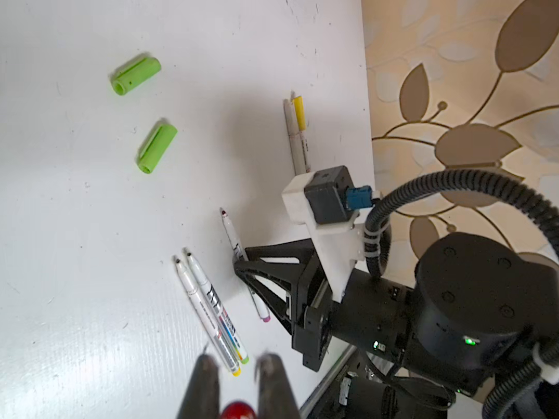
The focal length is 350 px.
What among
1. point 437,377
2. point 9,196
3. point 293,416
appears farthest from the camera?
point 437,377

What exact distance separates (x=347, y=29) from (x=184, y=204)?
487mm

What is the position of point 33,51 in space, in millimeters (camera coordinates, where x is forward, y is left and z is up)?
(179, 144, 86)

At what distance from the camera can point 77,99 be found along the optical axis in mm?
202

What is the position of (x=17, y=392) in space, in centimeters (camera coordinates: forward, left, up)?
(18.0, 14.2, -9.2)

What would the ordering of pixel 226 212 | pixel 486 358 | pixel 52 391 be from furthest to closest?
pixel 226 212
pixel 486 358
pixel 52 391

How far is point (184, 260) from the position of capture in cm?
28.3

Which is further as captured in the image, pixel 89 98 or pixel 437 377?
pixel 437 377

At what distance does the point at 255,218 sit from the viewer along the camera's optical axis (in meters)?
0.367

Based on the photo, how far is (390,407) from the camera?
501 millimetres

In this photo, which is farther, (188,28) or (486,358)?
(188,28)

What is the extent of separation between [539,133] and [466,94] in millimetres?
129

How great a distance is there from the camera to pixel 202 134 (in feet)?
0.983

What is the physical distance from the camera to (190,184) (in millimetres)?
288

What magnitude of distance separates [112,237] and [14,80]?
106 millimetres

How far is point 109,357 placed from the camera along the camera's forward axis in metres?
0.226

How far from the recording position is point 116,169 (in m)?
0.227

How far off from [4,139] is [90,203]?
0.059 m

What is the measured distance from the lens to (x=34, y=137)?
0.181 m

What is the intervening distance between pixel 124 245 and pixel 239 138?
160mm

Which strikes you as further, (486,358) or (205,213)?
(205,213)

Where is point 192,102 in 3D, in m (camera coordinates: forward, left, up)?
(0.288, 0.077, 0.088)

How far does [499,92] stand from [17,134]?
73.9cm
